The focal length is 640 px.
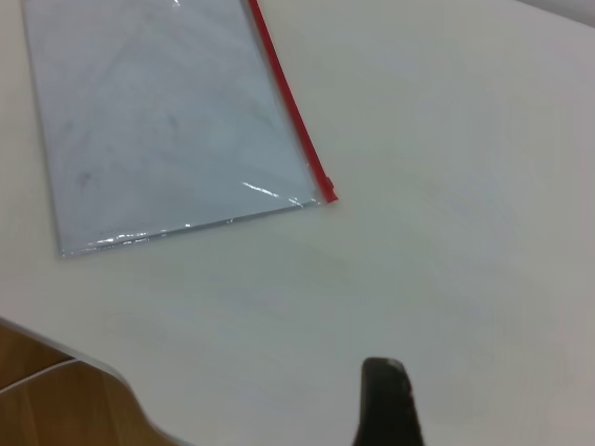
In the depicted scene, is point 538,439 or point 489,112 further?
point 489,112

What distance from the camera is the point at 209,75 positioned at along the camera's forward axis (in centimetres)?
62.9

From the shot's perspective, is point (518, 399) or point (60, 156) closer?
point (518, 399)

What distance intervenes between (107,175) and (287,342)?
216 millimetres

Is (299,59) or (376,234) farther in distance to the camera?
(299,59)

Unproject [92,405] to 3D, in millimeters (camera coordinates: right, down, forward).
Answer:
(-381, 340, 1183)

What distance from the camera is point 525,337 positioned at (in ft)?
1.697

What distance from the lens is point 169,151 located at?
576mm

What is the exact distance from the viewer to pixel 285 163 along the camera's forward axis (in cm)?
58.2

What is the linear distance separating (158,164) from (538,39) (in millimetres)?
435

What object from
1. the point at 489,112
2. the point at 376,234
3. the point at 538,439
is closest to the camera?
the point at 538,439

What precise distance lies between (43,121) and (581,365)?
50.1 cm

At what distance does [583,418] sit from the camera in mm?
487

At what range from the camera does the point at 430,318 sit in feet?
1.696

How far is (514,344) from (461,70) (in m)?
0.298

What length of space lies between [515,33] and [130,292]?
497 mm

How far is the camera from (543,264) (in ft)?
1.821

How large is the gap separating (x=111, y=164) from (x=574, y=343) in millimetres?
414

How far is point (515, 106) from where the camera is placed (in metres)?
0.651

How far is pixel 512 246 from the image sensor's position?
56.2 centimetres

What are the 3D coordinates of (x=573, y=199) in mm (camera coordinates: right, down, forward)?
(251, -21, 596)

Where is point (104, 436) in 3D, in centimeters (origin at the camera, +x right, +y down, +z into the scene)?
(-35.1, 38.7, 115.5)

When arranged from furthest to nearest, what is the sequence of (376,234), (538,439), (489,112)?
(489,112) > (376,234) > (538,439)
